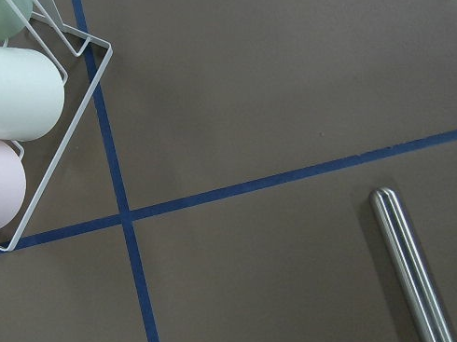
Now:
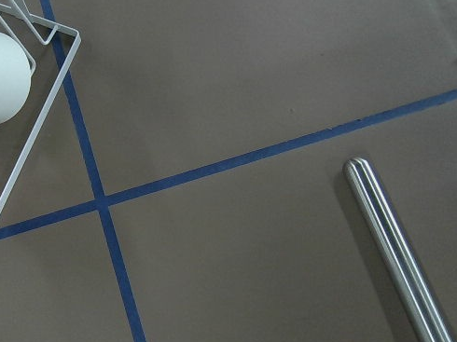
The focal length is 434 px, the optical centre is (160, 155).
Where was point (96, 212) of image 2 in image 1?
[120, 226]
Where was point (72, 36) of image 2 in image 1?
[104, 48]
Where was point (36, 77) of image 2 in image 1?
[68, 89]
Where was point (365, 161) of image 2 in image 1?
[392, 192]
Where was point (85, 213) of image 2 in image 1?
[109, 227]
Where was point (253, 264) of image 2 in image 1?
[272, 287]
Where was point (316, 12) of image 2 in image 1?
[352, 33]
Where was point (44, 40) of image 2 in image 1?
[76, 52]
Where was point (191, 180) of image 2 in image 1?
[215, 199]
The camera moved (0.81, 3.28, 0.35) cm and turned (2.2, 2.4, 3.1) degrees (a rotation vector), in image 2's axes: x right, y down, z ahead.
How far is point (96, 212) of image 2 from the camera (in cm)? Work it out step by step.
In image 1: (120, 226)
Lens distortion: small
Without the rotation = (120, 226) rotated by (-2.2, -2.4, -3.1) degrees = (106, 246)
Shift in y = 246 - 212 = 34 px
Pixels from centre = 246 - 155 = 91 px
Depth = (focal length * move down - pixels from centre * move ahead) / shift = (434 * 3.28 - 91 * 0.35) / 34 = (1423.52 - 31.85) / 34 = 1391.67 / 34 = 40.9 cm
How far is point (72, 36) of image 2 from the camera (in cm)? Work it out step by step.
In image 1: (104, 48)
Lens distortion: small
Without the rotation = (104, 48) rotated by (-2.2, -2.4, -3.1) degrees = (81, 69)
Shift in y = 69 - 36 = 33 px
Pixels from centre = 69 - 155 = -86 px
Depth = (focal length * move down - pixels from centre * move ahead) / shift = (434 * 3.28 - (-86) * 0.35) / 33 = (1423.52 - (-30.1)) / 33 = 1453.62 / 33 = 44.0 cm
